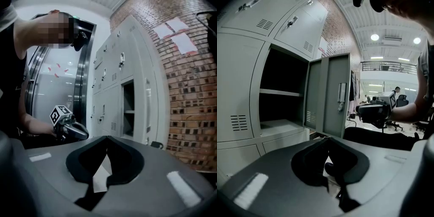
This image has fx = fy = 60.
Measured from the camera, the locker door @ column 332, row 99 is 325 mm away.
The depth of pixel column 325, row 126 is 356 mm.
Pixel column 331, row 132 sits 336 mm from the camera.
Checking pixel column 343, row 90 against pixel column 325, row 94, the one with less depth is pixel column 343, row 90.
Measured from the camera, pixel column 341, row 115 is 302 mm away.
